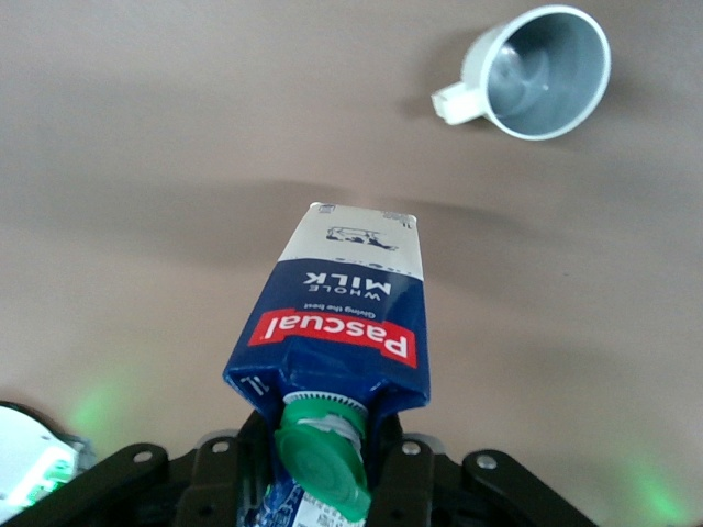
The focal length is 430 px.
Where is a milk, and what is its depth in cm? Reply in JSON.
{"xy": [336, 320], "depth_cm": 14.8}
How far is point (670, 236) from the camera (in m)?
0.425
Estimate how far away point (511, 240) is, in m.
0.435
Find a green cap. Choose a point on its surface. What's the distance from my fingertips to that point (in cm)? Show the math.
Where the fingertips would meet: pixel (328, 429), depth ≈ 16.4 cm
Green cap: pixel (322, 462), depth ≈ 12.2 cm
Ahead = object depth − fingertip depth = 12.2 − 16.4 = -4.2 cm
Right of the fingertips ≈ 0.1 cm
Down from the fingertips ≈ -0.6 cm
Straight-line distance = √(ahead² + right² + down²) = √((-4.2)² + 0.1² + (-0.6)²) = 4.2 cm
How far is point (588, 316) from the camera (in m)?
0.470
